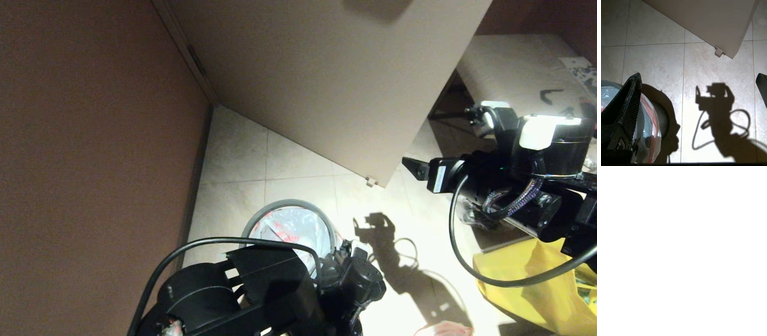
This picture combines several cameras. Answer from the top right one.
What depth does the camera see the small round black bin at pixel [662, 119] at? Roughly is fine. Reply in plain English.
I'd say 23 inches.
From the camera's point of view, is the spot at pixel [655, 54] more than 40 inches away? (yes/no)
no
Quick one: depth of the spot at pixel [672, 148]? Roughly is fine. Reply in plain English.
It's about 25 inches away.
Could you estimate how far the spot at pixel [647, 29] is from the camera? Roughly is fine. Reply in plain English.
30 inches, roughly.
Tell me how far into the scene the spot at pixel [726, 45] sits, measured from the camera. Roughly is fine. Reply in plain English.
Close to 22 inches.
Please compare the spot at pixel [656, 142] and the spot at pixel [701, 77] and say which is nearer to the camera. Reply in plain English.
The spot at pixel [656, 142] is in front.
